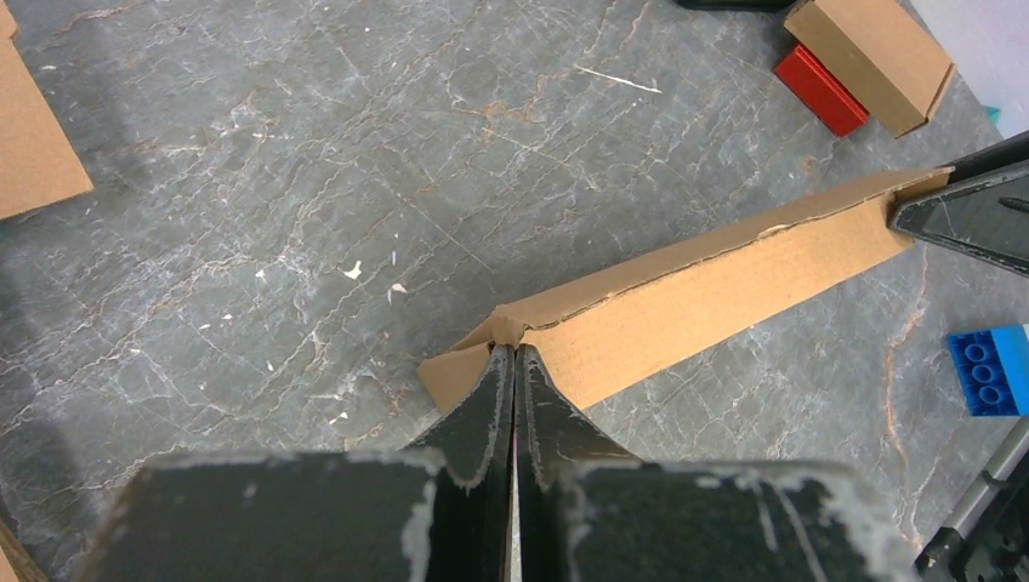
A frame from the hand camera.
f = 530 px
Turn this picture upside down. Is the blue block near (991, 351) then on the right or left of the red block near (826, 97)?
left
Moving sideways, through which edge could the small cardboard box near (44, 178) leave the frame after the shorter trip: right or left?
left
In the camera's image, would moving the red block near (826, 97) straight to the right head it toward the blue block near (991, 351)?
yes
